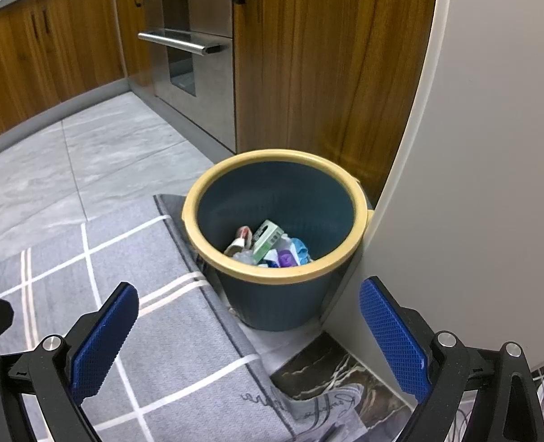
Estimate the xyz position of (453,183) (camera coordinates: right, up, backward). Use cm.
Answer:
(16.3, 3.1, -20.8)

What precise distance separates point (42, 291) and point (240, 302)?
30.9cm

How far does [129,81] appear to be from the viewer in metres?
1.24

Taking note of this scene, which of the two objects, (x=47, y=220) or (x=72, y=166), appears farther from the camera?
(x=72, y=166)

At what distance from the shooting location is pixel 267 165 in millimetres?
479

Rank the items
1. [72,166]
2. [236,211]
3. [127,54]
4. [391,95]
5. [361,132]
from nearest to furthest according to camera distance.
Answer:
[391,95] < [361,132] < [236,211] < [72,166] < [127,54]

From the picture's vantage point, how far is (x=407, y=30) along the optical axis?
244 millimetres

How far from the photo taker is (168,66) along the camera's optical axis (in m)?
0.78

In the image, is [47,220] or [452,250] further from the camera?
[47,220]

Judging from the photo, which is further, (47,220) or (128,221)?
(47,220)

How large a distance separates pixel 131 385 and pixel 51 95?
1.48 meters

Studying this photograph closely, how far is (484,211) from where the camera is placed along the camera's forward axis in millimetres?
193

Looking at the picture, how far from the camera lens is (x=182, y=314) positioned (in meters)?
0.30

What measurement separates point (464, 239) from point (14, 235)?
3.541ft

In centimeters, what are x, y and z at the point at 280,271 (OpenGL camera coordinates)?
(1.0, -5.5, -30.0)

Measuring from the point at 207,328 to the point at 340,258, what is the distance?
0.559 feet

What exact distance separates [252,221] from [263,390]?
0.34 m

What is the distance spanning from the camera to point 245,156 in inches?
18.23

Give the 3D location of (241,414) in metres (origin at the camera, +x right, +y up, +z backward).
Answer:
(-0.026, -0.197, -0.230)

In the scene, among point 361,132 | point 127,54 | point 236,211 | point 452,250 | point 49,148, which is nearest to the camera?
point 452,250

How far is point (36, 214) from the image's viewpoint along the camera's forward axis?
669mm

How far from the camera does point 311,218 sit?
52.2 cm

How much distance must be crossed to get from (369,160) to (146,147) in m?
0.83
